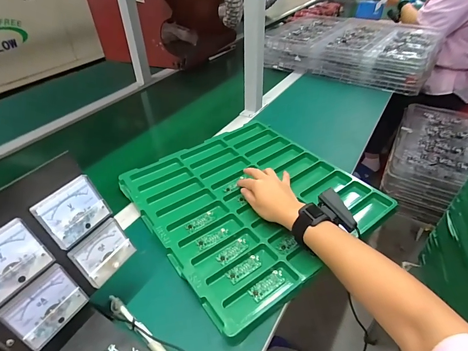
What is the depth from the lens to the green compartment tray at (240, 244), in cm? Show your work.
Edges: (217, 328), (396, 201)
Physical size across the line of sight ≈ 42.7 cm
Apparent size = √((396 - 217)² + (328 - 201)²) = 219 px
Focal length ≈ 290 px
Depth = focal length × physical size / apparent size = 290 × 42.7 / 219 = 56.5 cm
